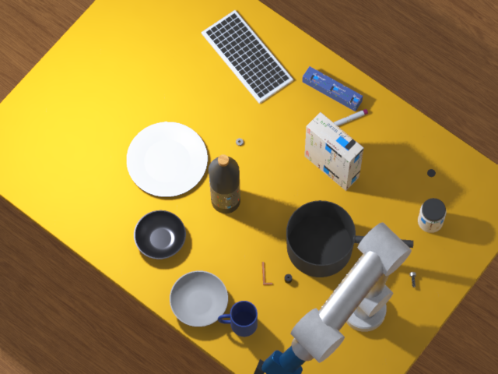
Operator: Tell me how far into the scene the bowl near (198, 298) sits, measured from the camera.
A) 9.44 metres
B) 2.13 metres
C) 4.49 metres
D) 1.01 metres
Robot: C
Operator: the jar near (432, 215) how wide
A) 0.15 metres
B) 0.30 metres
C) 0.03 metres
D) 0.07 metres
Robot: D
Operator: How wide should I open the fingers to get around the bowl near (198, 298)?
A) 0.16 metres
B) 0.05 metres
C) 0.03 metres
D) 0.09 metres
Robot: A
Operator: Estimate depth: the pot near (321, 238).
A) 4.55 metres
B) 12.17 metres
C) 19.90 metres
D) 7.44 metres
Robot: A
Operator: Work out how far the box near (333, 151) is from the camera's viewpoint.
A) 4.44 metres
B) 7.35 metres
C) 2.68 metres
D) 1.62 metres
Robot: A
